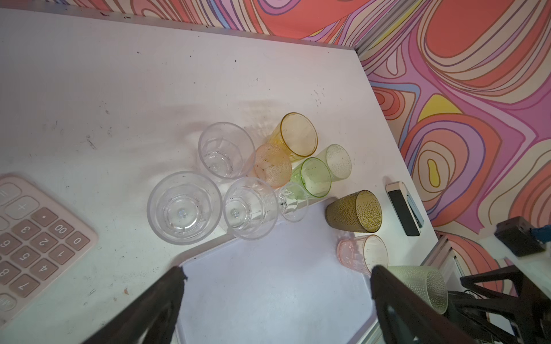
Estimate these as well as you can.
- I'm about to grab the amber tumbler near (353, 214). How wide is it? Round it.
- 7 centimeters
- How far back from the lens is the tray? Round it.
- 34 centimeters
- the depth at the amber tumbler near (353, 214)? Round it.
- 36 centimeters
